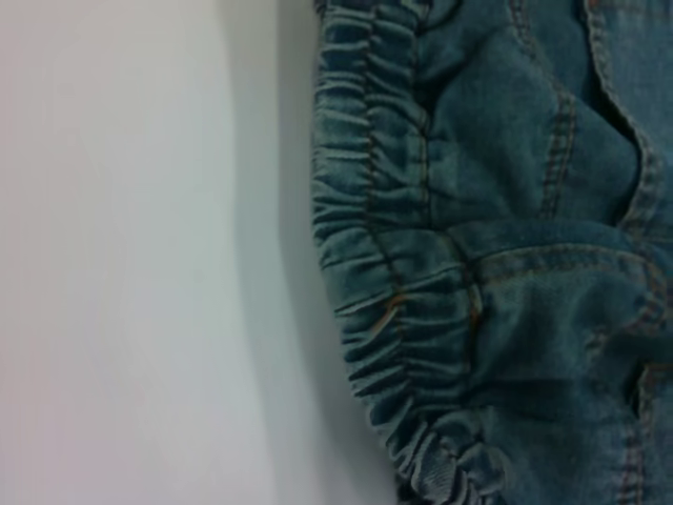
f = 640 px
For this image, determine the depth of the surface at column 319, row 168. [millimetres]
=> 203 millimetres
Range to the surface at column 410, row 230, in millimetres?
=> 207 millimetres
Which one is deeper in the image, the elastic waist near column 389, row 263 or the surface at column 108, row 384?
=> the elastic waist near column 389, row 263
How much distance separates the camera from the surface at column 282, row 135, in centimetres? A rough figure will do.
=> 21 centimetres
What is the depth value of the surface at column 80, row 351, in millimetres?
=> 169 millimetres
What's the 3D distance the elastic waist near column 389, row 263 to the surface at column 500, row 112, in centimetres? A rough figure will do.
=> 7 centimetres
